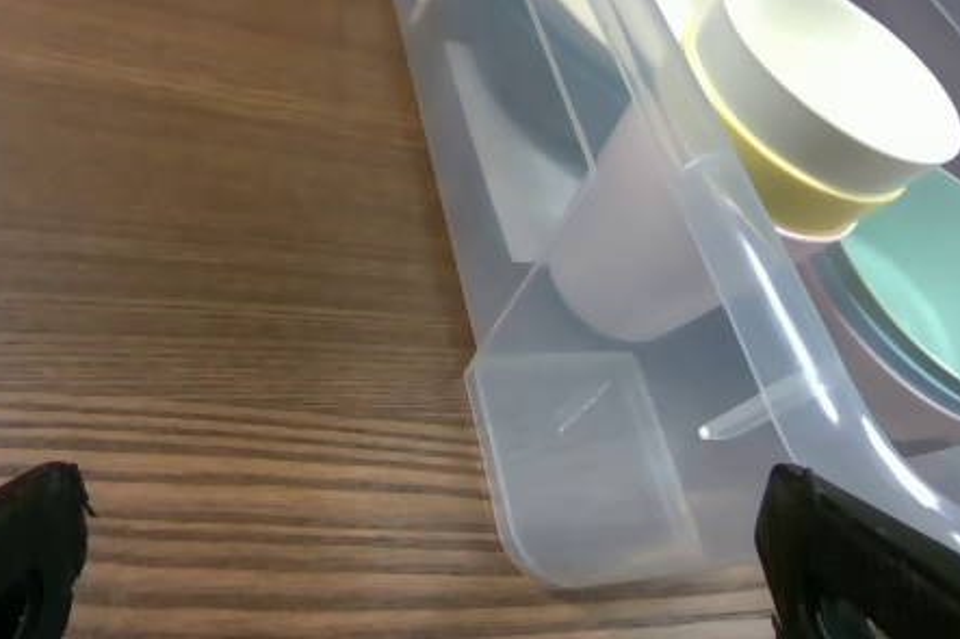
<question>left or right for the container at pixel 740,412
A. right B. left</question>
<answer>A.</answer>
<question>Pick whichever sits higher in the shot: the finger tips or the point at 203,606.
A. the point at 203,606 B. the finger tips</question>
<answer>B.</answer>
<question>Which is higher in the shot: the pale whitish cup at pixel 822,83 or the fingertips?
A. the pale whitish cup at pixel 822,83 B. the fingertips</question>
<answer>A.</answer>
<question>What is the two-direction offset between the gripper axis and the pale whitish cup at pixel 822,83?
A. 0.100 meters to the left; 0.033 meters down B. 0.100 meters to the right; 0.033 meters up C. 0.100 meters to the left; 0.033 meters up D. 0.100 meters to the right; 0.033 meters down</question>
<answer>B.</answer>
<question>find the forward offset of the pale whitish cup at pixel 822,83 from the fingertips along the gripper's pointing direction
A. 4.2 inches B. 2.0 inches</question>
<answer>A.</answer>
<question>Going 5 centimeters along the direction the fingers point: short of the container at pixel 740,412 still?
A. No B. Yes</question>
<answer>A.</answer>
